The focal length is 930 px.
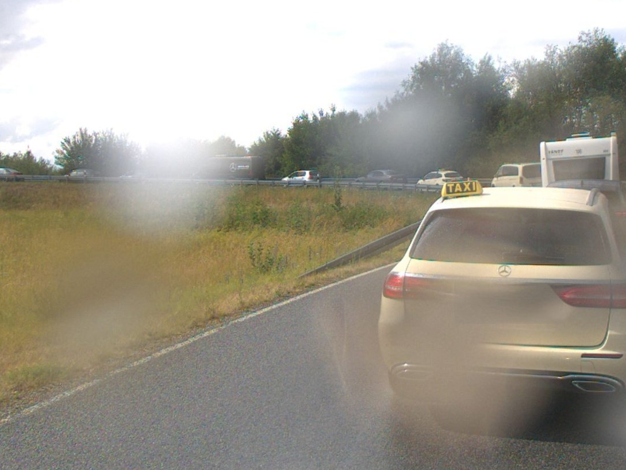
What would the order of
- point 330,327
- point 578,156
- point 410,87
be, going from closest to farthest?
point 330,327 → point 578,156 → point 410,87

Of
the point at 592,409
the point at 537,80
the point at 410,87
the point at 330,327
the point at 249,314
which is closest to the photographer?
the point at 592,409

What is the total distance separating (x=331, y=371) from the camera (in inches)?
303

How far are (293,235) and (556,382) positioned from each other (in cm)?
2074

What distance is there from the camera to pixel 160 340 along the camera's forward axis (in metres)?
9.33

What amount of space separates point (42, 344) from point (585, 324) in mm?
6202

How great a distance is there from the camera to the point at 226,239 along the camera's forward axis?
938 inches

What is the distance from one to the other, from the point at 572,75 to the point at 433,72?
1155cm

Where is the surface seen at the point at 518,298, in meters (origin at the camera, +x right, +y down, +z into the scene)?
(1.25, 0.37, 5.61)

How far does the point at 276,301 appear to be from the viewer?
1222 cm

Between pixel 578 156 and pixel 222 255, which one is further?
pixel 578 156

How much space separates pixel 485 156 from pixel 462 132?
114 inches

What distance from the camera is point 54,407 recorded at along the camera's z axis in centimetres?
662

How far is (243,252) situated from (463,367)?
15723 millimetres

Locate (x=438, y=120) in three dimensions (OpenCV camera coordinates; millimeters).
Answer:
(10365, -8976, 75772)

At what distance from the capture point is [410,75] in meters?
77.9

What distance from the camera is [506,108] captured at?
74.6 m

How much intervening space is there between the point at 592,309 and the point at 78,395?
3817 millimetres

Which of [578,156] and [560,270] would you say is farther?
[578,156]

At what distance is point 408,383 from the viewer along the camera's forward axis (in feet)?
18.7

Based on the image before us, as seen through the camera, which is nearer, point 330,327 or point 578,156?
point 330,327

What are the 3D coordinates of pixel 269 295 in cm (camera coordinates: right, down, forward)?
(-58, 77, 1253)

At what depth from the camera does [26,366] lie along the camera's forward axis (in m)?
8.25
